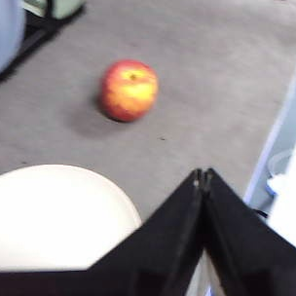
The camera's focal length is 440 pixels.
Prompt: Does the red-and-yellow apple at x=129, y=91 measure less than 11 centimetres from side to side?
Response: yep

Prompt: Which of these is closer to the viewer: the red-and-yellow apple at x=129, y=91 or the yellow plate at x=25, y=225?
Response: Weighing the red-and-yellow apple at x=129, y=91 against the yellow plate at x=25, y=225 for camera distance, the nearer is the yellow plate.

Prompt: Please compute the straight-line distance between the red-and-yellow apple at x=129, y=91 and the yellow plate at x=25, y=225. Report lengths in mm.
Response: As the crow flies, the red-and-yellow apple at x=129, y=91 to the yellow plate at x=25, y=225 is 188 millimetres.

